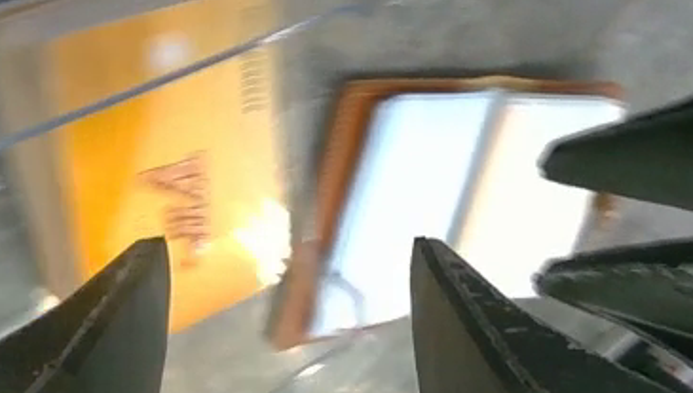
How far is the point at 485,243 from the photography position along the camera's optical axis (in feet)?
1.148

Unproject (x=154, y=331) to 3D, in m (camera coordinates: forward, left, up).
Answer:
(0.128, 0.030, -0.021)

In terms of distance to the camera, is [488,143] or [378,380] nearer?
[488,143]

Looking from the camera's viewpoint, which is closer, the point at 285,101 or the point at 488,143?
the point at 285,101

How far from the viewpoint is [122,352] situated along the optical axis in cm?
10.5

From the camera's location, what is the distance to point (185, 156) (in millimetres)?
185

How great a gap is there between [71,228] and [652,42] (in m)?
0.305

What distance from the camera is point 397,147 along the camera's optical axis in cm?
27.7

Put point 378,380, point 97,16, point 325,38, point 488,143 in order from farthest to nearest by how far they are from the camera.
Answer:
point 378,380
point 488,143
point 325,38
point 97,16

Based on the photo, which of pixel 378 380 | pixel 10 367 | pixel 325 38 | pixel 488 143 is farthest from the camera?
pixel 378 380

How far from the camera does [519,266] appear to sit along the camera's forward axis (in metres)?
0.379

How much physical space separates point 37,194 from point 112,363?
0.382ft

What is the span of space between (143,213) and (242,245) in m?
0.034

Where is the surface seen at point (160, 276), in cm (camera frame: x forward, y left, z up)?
(13.3, 3.0, -1.3)

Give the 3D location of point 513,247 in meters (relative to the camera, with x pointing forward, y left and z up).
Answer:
(0.368, -0.073, -0.022)

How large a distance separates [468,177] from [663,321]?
10.8cm

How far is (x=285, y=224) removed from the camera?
27.3cm

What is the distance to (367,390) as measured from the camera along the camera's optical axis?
1.175 feet

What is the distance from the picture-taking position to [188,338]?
268 mm

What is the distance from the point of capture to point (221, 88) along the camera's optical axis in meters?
0.183

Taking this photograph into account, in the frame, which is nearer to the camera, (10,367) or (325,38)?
(10,367)

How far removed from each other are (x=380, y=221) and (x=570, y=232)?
0.140m

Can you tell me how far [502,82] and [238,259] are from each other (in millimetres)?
147
